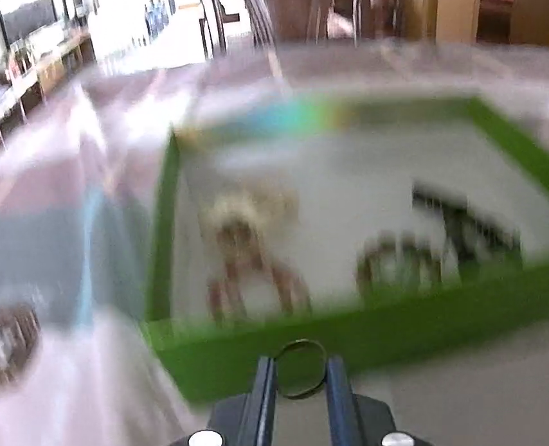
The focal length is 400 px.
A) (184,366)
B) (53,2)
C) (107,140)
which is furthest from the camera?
(53,2)

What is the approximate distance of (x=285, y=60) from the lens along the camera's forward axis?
0.662 m

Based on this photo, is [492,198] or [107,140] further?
[107,140]

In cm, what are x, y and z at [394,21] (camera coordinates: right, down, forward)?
(79.0, -140.7, 238.4)

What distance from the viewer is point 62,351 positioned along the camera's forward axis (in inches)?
9.38

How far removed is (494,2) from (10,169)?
506.3 cm

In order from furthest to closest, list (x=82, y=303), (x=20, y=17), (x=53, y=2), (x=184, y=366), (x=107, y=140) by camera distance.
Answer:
(x=53, y=2), (x=20, y=17), (x=107, y=140), (x=82, y=303), (x=184, y=366)

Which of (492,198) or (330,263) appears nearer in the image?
(330,263)

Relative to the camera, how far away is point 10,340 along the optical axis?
0.812ft

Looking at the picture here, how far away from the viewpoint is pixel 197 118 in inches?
19.56

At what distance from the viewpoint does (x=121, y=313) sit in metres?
0.240

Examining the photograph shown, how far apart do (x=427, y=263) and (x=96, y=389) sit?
0.778 ft

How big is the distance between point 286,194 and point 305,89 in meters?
0.291

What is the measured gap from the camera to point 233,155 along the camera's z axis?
335mm

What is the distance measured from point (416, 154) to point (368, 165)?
49 millimetres

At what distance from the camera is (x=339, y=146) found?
34.4 centimetres

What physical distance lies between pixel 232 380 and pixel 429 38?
2.412 metres

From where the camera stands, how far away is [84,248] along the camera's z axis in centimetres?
32.1

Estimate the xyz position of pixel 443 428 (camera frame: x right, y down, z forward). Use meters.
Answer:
(0.088, 0.106, 0.173)

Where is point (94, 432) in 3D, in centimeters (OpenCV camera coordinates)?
(-10.8, 11.9, 19.0)

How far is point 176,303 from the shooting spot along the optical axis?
0.807 ft

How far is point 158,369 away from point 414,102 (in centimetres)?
29.6

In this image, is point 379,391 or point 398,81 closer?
point 379,391
